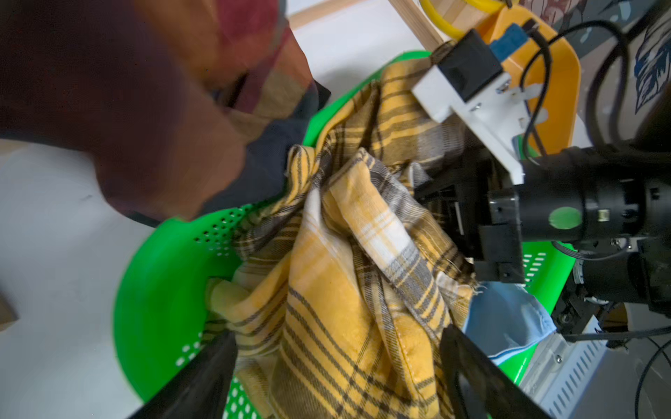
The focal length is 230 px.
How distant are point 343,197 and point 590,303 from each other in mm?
436

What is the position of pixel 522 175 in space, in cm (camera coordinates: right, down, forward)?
(12.2, -1.8, 15.2)

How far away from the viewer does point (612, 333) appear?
339 mm

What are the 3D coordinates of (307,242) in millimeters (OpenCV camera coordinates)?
(-16, 21, 142)

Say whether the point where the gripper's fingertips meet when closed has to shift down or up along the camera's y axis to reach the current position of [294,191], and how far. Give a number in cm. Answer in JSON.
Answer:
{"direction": "up", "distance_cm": 5.9}

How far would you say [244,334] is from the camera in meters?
0.152

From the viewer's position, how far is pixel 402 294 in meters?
0.127

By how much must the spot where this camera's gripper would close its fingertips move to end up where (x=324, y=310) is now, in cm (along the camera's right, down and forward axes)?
(-0.5, 0.4, 3.5)

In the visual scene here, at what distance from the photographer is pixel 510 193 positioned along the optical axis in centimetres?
13.3

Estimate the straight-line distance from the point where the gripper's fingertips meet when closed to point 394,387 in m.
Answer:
0.057

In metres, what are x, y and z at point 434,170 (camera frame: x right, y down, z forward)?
(0.075, -0.024, 0.176)

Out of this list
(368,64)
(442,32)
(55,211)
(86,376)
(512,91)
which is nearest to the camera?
(512,91)

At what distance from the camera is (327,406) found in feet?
0.399

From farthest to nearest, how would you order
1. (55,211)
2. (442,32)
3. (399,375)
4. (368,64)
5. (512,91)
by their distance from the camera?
(442,32) > (368,64) > (55,211) > (512,91) > (399,375)

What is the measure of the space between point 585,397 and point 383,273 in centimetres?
41.0

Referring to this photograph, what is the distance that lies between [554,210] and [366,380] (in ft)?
0.474

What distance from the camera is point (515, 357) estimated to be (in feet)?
0.631

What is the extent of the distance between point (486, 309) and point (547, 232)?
0.113 meters

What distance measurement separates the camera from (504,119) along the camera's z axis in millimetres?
146

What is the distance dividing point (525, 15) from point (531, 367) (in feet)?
1.631

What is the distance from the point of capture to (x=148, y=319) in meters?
0.147

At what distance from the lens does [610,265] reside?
32.5 centimetres

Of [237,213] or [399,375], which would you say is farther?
[237,213]

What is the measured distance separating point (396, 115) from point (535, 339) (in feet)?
0.656

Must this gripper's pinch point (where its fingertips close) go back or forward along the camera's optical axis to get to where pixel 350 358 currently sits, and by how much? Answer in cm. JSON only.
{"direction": "forward", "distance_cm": 3.0}

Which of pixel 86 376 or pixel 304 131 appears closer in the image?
pixel 304 131

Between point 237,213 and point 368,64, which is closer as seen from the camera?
point 237,213
